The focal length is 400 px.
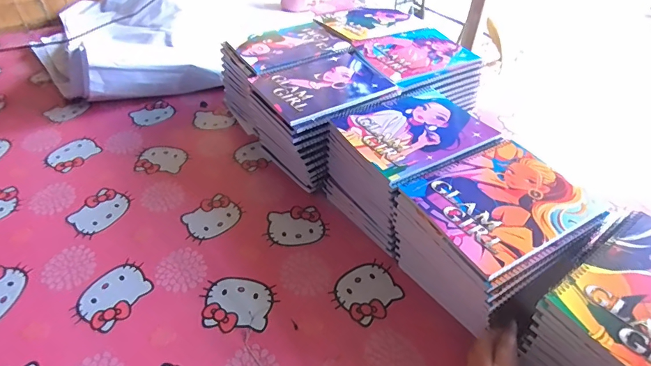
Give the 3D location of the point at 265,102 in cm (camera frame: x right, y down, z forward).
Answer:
(-9.2, -12.4, 61.3)

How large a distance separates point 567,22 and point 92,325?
1576mm

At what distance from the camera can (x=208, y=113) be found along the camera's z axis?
78.7cm

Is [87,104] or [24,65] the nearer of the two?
[87,104]

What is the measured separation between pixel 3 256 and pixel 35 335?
0.14 metres

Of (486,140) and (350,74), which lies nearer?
(486,140)

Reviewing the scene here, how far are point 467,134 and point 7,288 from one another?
0.63m

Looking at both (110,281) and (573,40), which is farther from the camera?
(573,40)

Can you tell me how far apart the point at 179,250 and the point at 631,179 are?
0.76 meters

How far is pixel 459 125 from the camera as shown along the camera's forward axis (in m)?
0.57

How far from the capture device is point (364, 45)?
2.435 feet

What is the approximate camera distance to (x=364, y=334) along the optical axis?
1.526ft

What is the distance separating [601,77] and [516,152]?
1059 mm

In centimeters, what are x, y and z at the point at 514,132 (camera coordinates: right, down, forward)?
(37.1, -10.0, 76.4)

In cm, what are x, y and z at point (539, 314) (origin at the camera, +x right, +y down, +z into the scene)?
(20.6, 12.7, 37.7)

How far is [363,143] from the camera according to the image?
530 millimetres

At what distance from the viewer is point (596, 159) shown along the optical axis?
731 millimetres

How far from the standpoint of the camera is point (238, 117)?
2.588ft

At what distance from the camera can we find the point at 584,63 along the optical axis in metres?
1.33

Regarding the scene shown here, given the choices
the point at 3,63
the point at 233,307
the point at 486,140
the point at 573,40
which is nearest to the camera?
the point at 233,307

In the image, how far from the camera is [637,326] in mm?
347

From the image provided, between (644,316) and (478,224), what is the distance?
16.3cm

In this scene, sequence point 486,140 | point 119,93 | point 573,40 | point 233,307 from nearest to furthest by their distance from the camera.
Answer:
point 233,307
point 486,140
point 119,93
point 573,40
